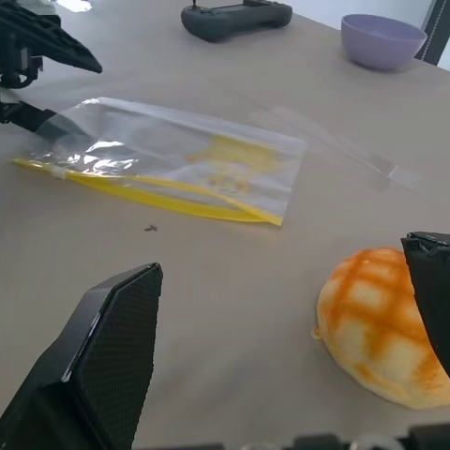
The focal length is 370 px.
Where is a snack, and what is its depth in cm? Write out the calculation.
Pixel: (381, 323)
Endpoints: (345, 259), (402, 405)
Span in the image = sqrt((402 - 345)^2 + (405 - 259)^2) = 157 px
Actual span: about 8.4 cm
Distance = focal length * actual span / span in the image = 370 * 8.4 / 157 = 19.8 cm
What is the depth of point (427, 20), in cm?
77.5
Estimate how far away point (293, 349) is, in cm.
21.1
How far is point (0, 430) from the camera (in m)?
0.055
